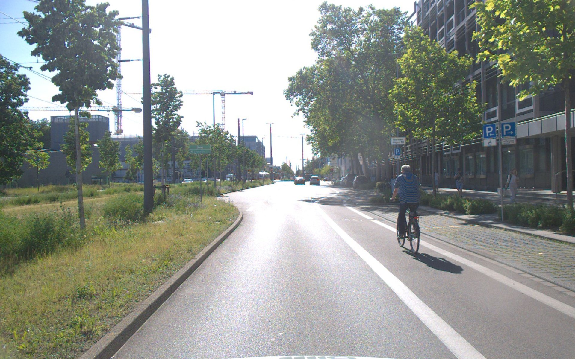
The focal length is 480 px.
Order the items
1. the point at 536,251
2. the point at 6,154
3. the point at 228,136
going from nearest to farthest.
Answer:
the point at 536,251, the point at 228,136, the point at 6,154

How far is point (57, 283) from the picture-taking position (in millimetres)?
6536

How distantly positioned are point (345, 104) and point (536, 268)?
37266 millimetres

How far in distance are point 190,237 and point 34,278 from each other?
4339 millimetres

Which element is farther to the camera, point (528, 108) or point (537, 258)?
point (528, 108)

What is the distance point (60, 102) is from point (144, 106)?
8.44m

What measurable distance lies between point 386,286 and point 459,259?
117 inches

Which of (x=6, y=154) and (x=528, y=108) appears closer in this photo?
(x=528, y=108)

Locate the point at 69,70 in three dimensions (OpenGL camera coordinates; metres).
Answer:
(-4.72, 2.16, -10.27)

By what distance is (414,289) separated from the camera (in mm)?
6712

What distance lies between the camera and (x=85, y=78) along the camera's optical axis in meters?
10.1

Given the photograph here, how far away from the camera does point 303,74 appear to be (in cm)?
4423

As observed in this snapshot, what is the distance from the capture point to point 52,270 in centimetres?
761

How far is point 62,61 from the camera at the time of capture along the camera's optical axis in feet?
33.6

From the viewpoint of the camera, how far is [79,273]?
7.12 m

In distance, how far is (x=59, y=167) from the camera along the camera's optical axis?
79.0 metres

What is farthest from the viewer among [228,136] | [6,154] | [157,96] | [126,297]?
[6,154]

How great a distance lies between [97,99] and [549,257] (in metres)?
9.73

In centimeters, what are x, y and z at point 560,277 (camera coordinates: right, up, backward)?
(402, -145, -724)

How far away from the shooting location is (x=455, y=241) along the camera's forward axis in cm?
1169

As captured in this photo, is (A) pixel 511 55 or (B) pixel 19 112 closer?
(A) pixel 511 55

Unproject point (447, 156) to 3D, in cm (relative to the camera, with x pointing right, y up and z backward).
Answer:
(1472, 187, -4576)

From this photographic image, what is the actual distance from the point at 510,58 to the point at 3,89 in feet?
190
